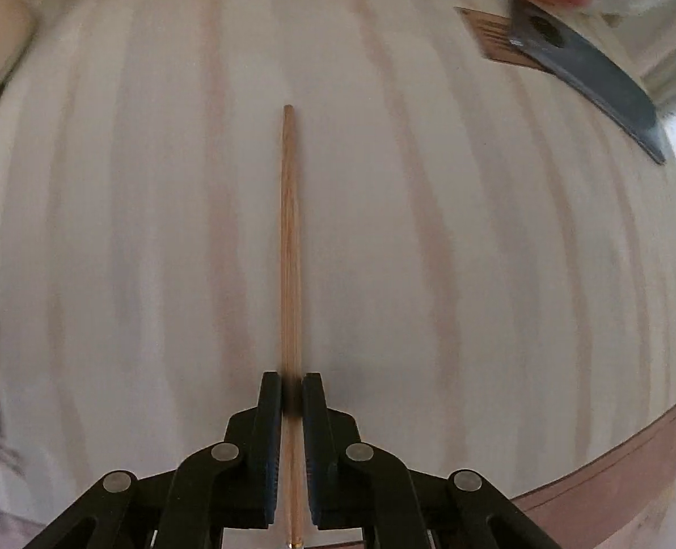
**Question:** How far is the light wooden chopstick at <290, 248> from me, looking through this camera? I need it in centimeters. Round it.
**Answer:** 15 centimeters.

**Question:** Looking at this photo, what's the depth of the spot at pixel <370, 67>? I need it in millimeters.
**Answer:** 163 millimeters.

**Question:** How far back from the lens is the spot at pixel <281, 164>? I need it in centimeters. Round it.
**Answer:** 15 centimeters.

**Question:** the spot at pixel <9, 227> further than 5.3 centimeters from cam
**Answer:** Yep.

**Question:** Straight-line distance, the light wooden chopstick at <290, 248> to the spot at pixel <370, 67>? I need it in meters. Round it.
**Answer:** 0.11 meters.

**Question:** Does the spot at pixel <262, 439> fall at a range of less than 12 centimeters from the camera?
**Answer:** Yep.

